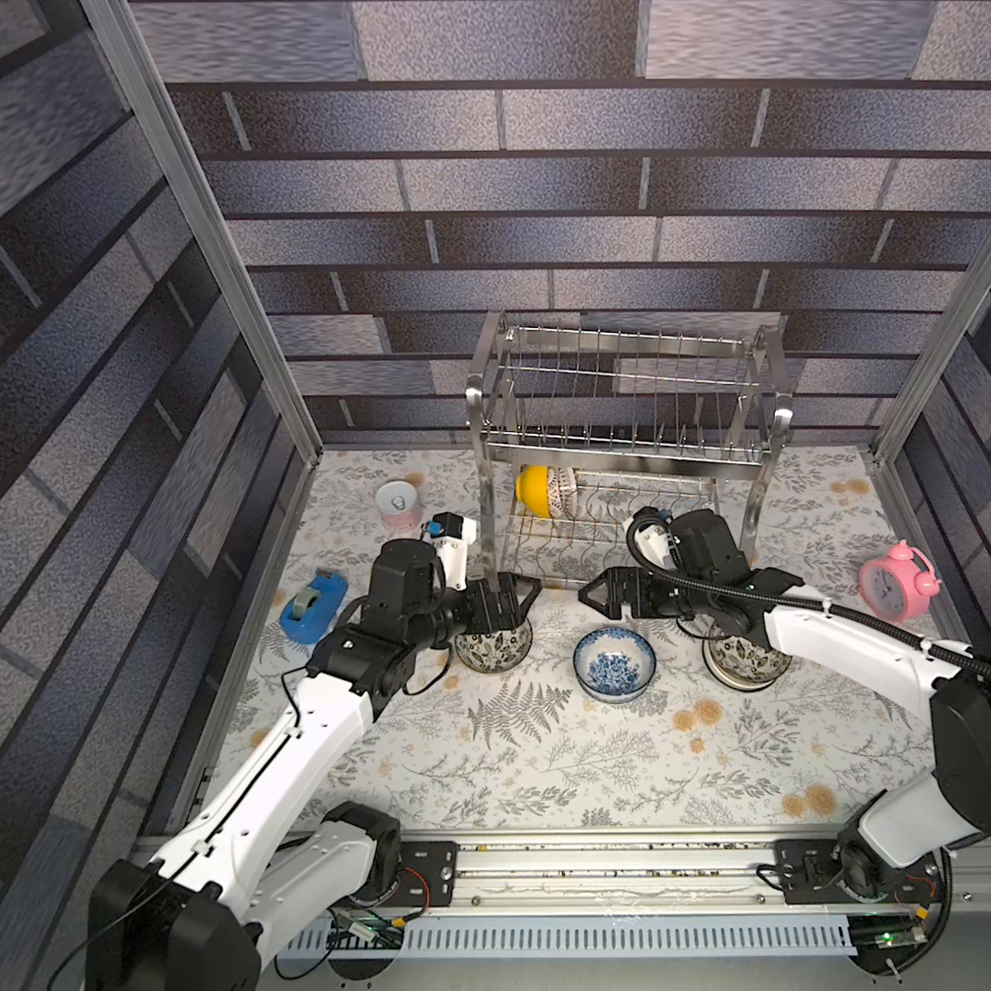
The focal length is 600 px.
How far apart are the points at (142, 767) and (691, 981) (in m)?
0.74
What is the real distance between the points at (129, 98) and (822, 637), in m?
1.03
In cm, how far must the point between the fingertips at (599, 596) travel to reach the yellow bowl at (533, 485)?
26.3
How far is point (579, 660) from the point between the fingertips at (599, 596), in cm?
10.8
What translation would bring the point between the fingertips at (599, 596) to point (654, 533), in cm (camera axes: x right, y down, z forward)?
6.9, -9.3, -5.6
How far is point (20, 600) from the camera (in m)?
0.60
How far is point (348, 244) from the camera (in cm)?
94.6
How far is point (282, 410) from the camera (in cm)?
116.2
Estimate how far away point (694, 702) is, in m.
0.90
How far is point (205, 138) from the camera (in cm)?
82.1
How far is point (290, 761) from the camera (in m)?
0.47
